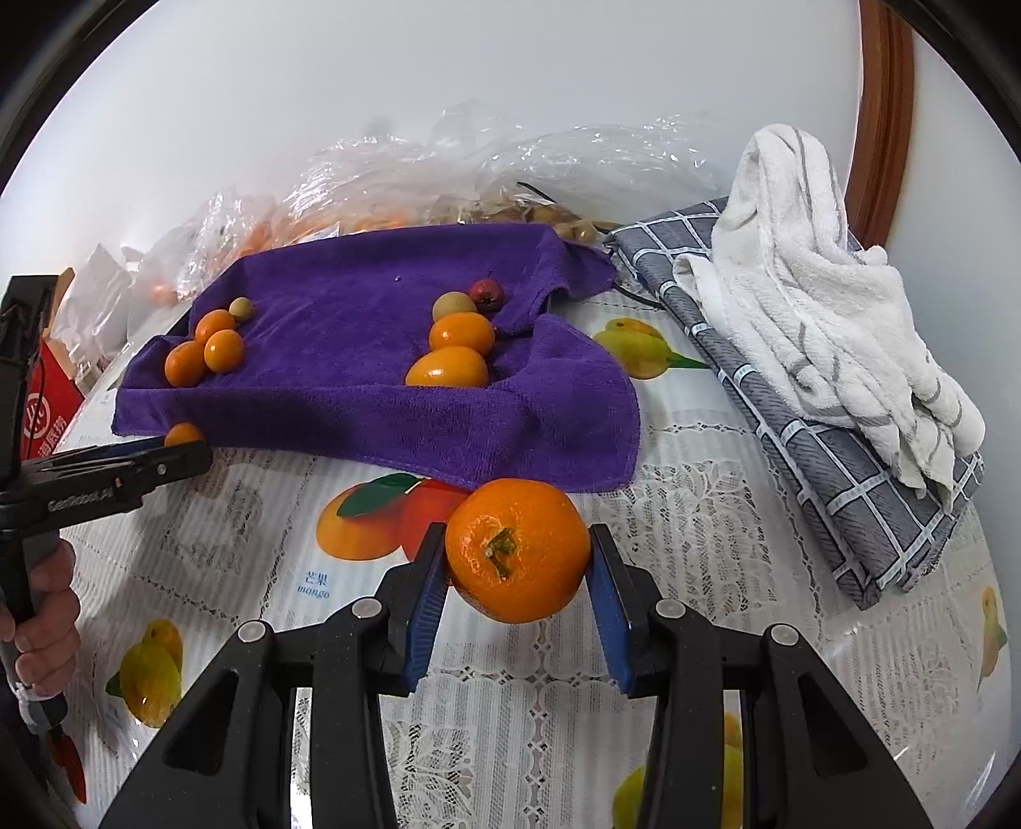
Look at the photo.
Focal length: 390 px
Is the small orange located at [519, 548]'s width under 1.1 inches?
Nope
camera to the small red fruit located at [487, 294] distance pls
(in inches)
Estimated at 9.7 inches.
From the camera, how far is the white towel located at [820, 317], in inches?
6.2 inches from the camera.
Report the depth value at the small orange located at [519, 548]. (in inches)
Around 3.8 inches.
